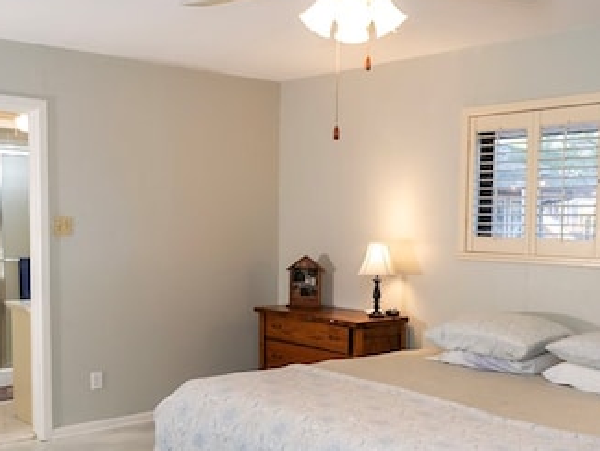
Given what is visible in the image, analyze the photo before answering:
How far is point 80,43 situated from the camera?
4594 millimetres

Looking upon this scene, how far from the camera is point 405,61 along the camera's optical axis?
4.89 meters

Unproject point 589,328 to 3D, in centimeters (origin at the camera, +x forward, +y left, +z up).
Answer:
(389, -148, -52)

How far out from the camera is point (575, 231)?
3.98m

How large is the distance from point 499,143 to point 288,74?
5.70 ft

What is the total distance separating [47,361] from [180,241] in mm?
1163

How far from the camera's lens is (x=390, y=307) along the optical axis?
499 centimetres

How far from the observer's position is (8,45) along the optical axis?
4557 mm

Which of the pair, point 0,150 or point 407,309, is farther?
point 0,150

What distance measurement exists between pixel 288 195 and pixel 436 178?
1400mm

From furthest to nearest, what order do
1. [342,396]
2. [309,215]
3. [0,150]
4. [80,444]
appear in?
[0,150], [309,215], [80,444], [342,396]

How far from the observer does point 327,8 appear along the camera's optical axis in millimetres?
2463

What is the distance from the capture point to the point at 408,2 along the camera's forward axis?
3.54 m

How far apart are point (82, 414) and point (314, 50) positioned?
2.65 metres

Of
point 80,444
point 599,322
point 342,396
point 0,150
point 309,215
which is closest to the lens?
point 342,396

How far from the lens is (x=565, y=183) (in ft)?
13.2

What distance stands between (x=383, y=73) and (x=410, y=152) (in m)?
0.57

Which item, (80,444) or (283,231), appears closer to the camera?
(80,444)

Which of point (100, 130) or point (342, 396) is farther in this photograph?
point (100, 130)

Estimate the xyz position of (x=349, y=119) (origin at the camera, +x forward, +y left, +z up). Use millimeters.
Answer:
(5283, -337, 706)

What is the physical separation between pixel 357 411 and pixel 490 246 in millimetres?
1856

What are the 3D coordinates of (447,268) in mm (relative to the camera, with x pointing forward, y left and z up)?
(4623, -884, -261)

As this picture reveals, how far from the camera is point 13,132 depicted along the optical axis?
6.67 metres
